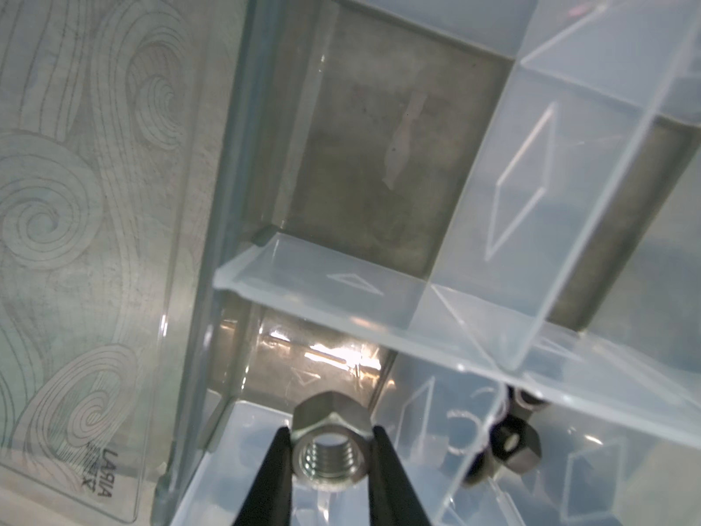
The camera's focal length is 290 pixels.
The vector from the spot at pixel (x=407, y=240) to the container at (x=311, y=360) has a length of 6.1 centimetres.
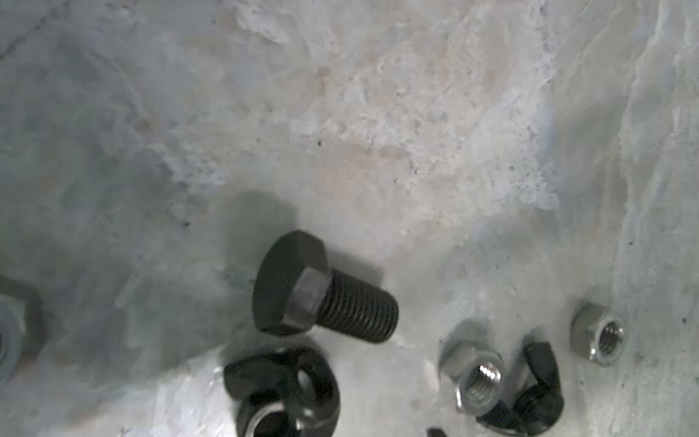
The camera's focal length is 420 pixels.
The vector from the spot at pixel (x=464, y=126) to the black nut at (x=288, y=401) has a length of 9.9 centimetres.
